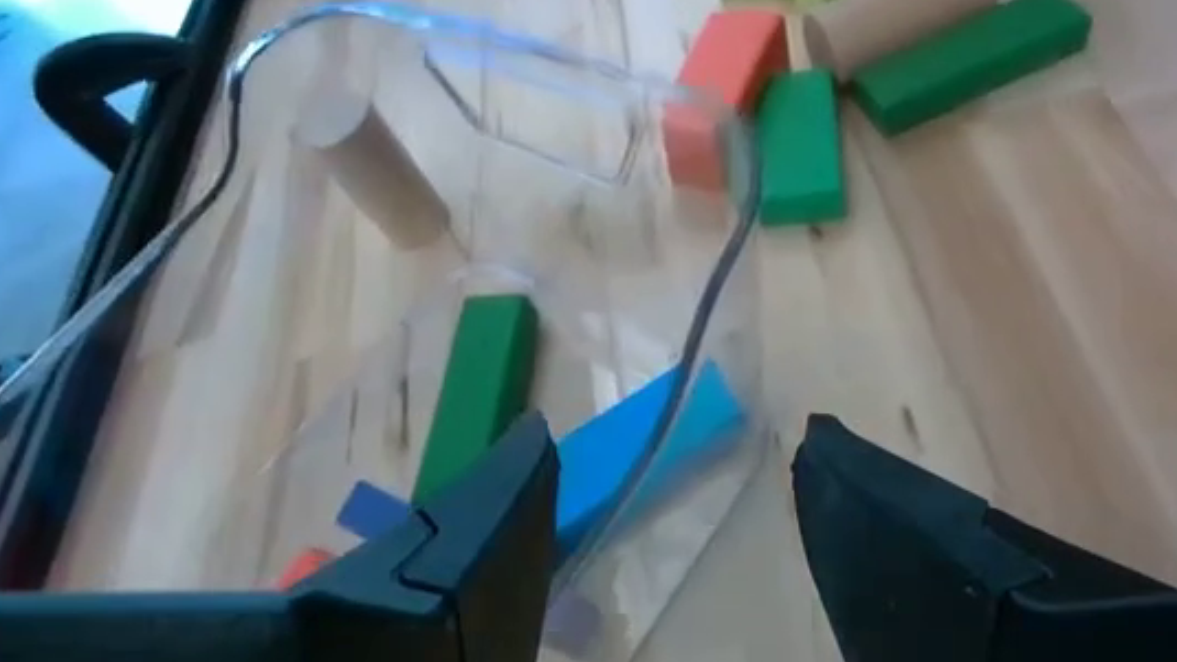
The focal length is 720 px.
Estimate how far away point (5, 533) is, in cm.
25.6
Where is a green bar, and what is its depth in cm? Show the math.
Position in the image: (1028, 34)
Opposite edges: (864, 108), (1082, 8)
Size in the image = √((1082 − 864)² + (108 − 8)²) = 240 px
True size ≈ 7.7 cm
Distance = focal length × true size / size in the image = 720 × 7.7 / 240 = 23.1 cm
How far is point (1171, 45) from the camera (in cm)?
23.6
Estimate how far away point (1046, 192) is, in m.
0.222
